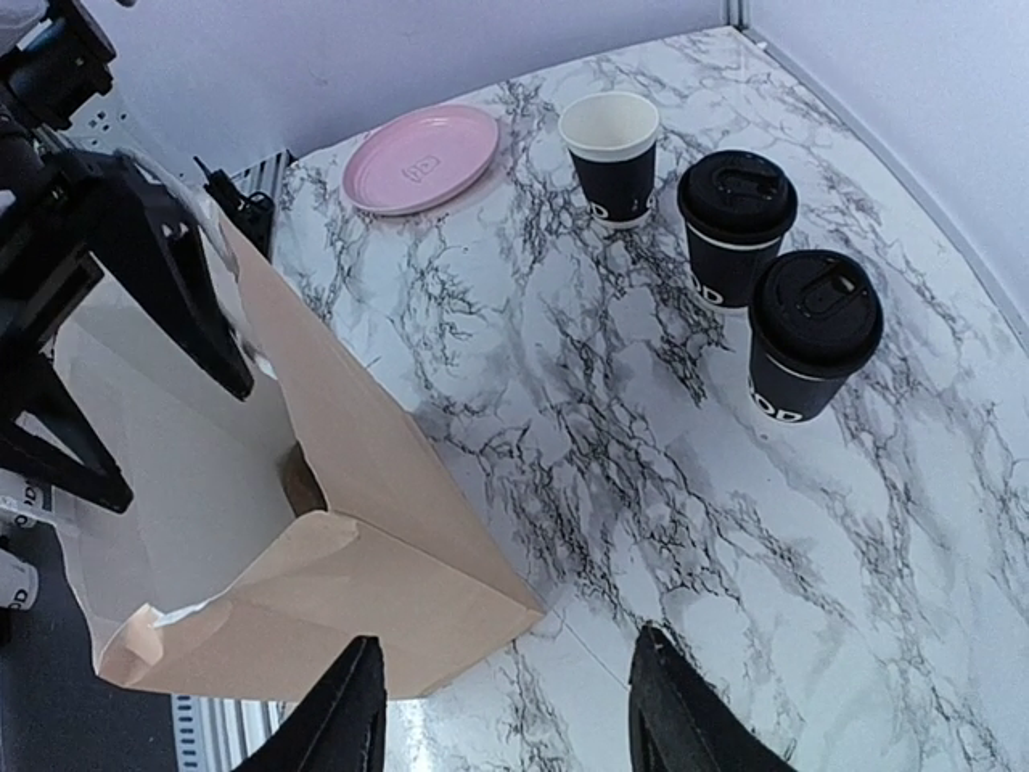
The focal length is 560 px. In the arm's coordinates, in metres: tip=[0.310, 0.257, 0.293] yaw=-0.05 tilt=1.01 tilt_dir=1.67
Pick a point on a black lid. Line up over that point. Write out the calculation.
Black lid: pixel (737, 197)
Going straight down, the gripper lands at: (600, 673)
Error right in the picture ≈ 0.129 m
Error up in the picture ≈ 0.280 m
Picture right, in the arm's axes = (cos(yaw), sin(yaw)) = (cos(-0.05), sin(-0.05)) = (0.999, -0.050)
Picture up, in the arm's axes = (-sin(yaw), cos(yaw)) = (0.050, 0.999)
Move = error right × picture right + error up × picture up = 0.129 × (0.999, -0.050) + 0.280 × (0.050, 0.999) = (0.143, 0.273) m
Goal = tip + move = (0.310, 0.257) + (0.143, 0.273) = (0.453, 0.530) m
Distance to move = √(0.143² + 0.273²) = 0.308 m
Lined up already (within 0.02 m)? 0.308 ≥ 0.02, so no
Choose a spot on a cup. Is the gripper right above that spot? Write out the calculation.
Cup: pixel (608, 129)
Going straight down, the gripper lands at: (600, 673)
Error right in the picture ≈ 0.056 m
Error up in the picture ≈ 0.410 m
Picture right, in the arm's axes = (cos(yaw), sin(yaw)) = (cos(-0.05), sin(-0.05)) = (0.999, -0.050)
Picture up, in the arm's axes = (-sin(yaw), cos(yaw)) = (0.050, 0.999)
Move = error right × picture right + error up × picture up = 0.056 × (0.999, -0.050) + 0.410 × (0.050, 0.999) = (0.076, 0.407) m
Goal = tip + move = (0.310, 0.257) + (0.076, 0.407) = (0.386, 0.664) m
Distance to move = √(0.076² + 0.407²) = 0.414 m
Lined up (within 0.02 m)? 0.414 ≥ 0.02, so no
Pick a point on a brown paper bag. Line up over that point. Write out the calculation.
Brown paper bag: pixel (213, 570)
Going straight down, the gripper lands at: (600, 673)
Error right in the picture ≈ -0.195 m
Error up in the picture ≈ 0.045 m
Picture right, in the arm's axes = (cos(yaw), sin(yaw)) = (cos(-0.05), sin(-0.05)) = (0.999, -0.050)
Picture up, in the arm's axes = (-sin(yaw), cos(yaw)) = (0.050, 0.999)
Move = error right × picture right + error up × picture up = -0.195 × (0.999, -0.050) + 0.045 × (0.050, 0.999) = (-0.193, 0.055) m
Goal = tip + move = (0.310, 0.257) + (-0.193, 0.055) = (0.117, 0.312) m
Distance to move = √((-0.193)² + 0.055²) = 0.201 m
Lined up already (within 0.02 m)? 0.201 ≥ 0.02, so no
